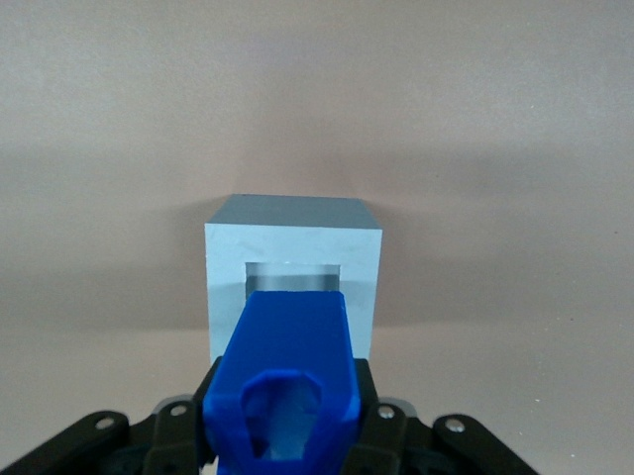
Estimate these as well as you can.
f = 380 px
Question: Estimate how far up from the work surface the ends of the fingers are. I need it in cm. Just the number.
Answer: 13.4

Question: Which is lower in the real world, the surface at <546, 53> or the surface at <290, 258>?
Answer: surface at <546, 53>

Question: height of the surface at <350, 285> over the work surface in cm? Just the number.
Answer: 8.0

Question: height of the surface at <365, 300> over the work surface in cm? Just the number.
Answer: 8.0

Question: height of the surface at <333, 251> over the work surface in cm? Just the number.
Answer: 7.9

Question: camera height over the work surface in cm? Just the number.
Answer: 26.7

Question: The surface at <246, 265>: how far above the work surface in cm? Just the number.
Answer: 7.7

